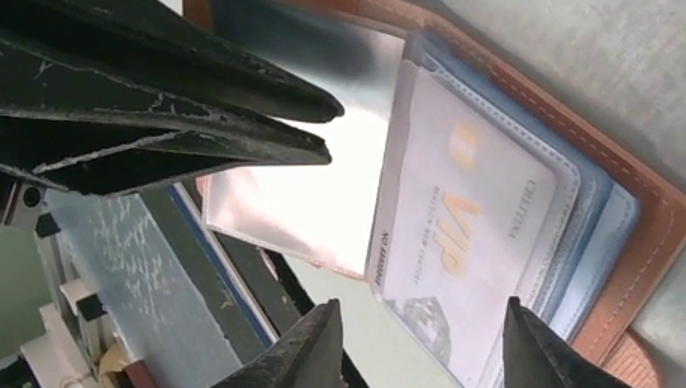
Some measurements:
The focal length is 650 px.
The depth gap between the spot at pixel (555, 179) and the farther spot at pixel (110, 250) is 19.1 inches.
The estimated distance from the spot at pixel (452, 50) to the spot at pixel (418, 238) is 2.1 inches.
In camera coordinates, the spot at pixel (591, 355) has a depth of 6.0 inches.
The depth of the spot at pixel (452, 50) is 6.3 inches.
